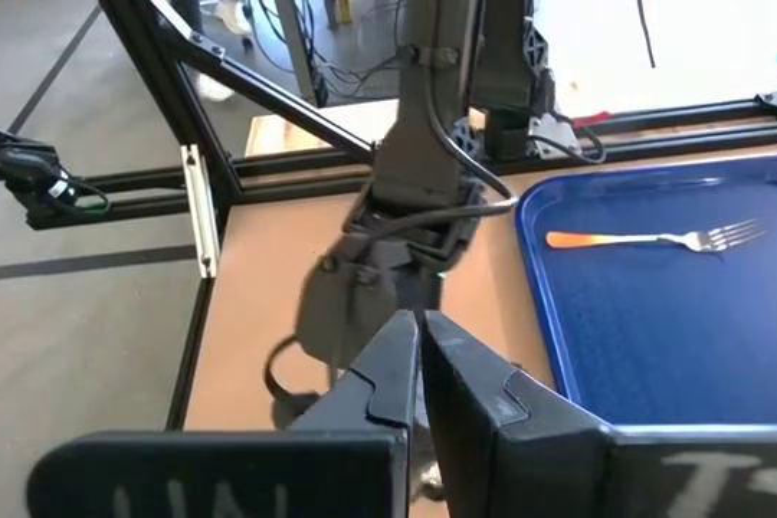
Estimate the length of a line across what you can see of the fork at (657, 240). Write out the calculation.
Physical size ~ 22.3 cm
Edges: (550, 247), (760, 235)
Apparent size = sqrt((760 - 550)**2 + (247 - 235)**2) = 210 px
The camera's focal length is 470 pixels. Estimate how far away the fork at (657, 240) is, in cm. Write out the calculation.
Depth = focal length * physical size / apparent size = 470 * 22.3 / 210 = 49.9 cm
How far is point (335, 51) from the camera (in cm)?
223.3
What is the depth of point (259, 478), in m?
0.04
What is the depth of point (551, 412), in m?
0.06
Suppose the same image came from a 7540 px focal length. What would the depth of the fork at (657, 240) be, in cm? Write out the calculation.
Depth = focal length * physical size / apparent size = 7540 * 22.3 / 210 = 800.7 cm
